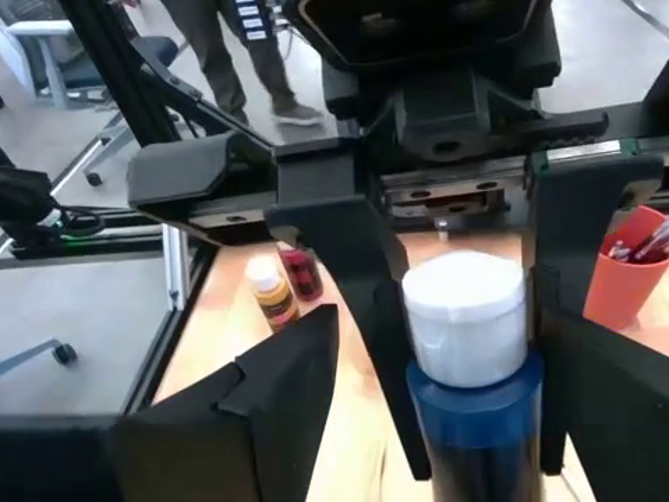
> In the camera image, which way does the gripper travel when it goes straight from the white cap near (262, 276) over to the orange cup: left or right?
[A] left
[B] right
B
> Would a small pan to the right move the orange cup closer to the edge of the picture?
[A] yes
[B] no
B
